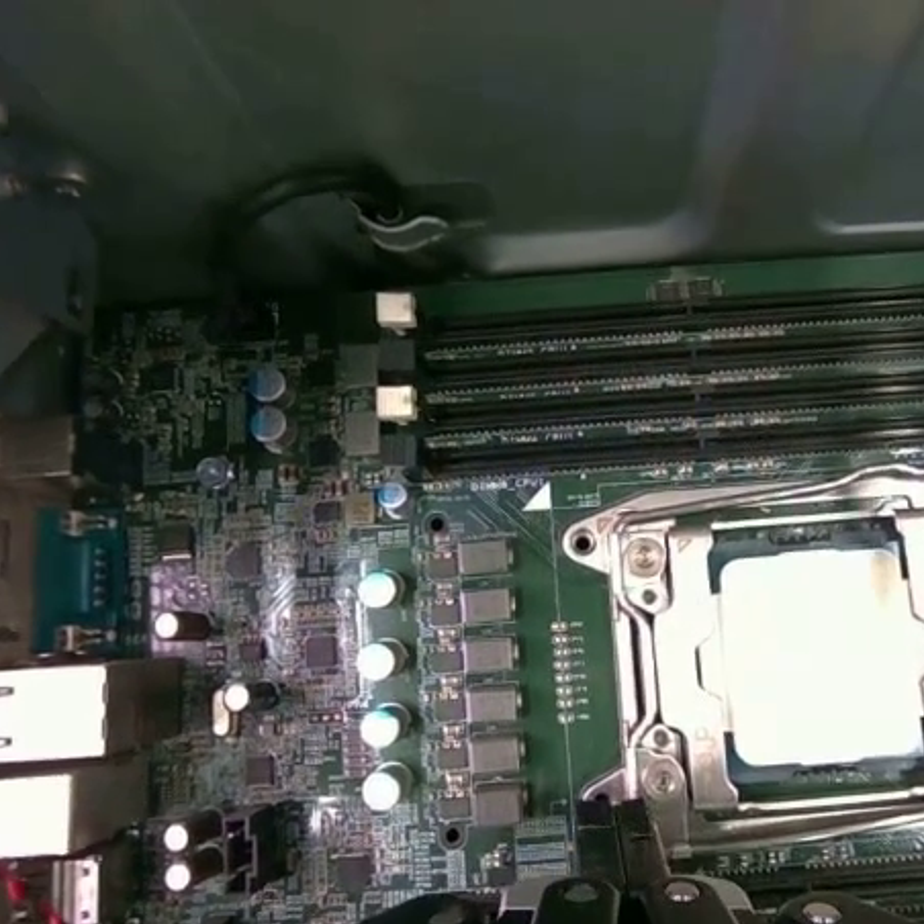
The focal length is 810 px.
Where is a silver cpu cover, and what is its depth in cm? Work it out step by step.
Pixel: (837, 655)
Endpoints: (793, 483), (831, 834)
Size in the image = √((831 - 793)² + (834 - 483)²) = 353 px
True size ≈ 7.5 cm
Depth = focal length · true size / size in the image = 810 · 7.5 / 353 = 17.2 cm
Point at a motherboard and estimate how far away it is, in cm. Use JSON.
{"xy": [833, 561], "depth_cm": 17.1}
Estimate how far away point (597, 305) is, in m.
0.187
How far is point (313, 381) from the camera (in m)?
0.186
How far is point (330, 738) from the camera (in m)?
0.174
